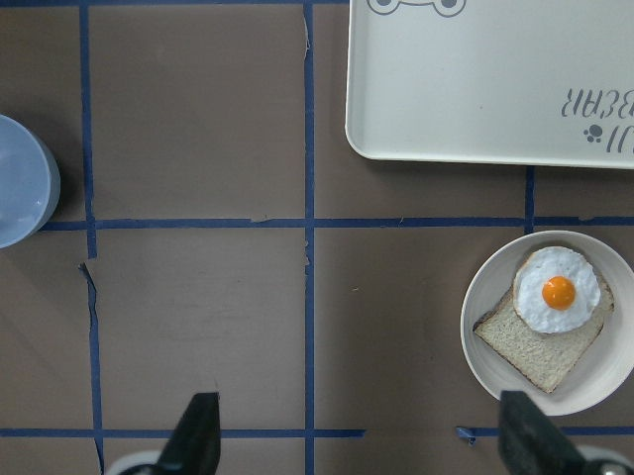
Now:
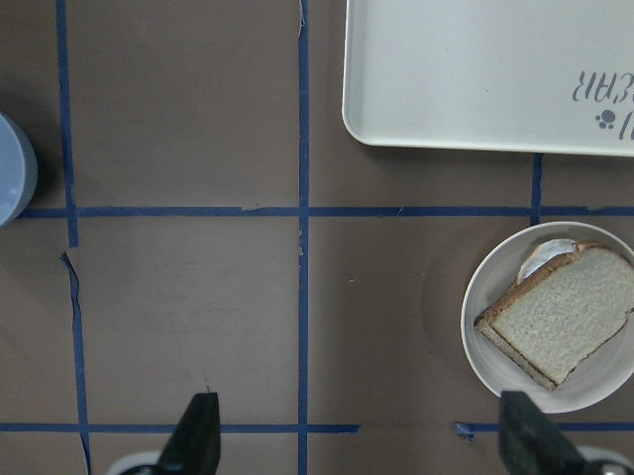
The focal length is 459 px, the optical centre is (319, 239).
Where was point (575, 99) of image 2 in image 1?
[563, 115]
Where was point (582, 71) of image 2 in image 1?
[570, 89]
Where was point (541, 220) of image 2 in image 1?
[535, 229]
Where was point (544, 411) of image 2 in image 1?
[543, 412]
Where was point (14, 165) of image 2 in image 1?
[38, 181]
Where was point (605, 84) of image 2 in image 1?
[592, 100]
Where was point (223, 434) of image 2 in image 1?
[232, 439]
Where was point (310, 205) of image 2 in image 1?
[316, 216]
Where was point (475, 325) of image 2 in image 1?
[475, 329]
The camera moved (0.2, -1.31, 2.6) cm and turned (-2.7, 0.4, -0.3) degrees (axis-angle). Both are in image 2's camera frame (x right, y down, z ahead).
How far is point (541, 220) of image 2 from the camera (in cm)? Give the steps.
Match in image 1: (535, 229)
Lens distortion: small
With the camera's turn undone = (535, 229) rotated by (2.7, -0.4, 0.3) degrees = (532, 209)
Disparity in y = 209 - 220 = -11 px
Pixels from centre = 209 - 239 = -30 px
Depth = (focal length * move down - pixels from centre * move ahead) / disparity = (459 * (-1.31) - (-30) * 2.6) / (-11) = (-601.29 - (-78)) / (-11) = -523.29 / (-11) = 47.6 cm
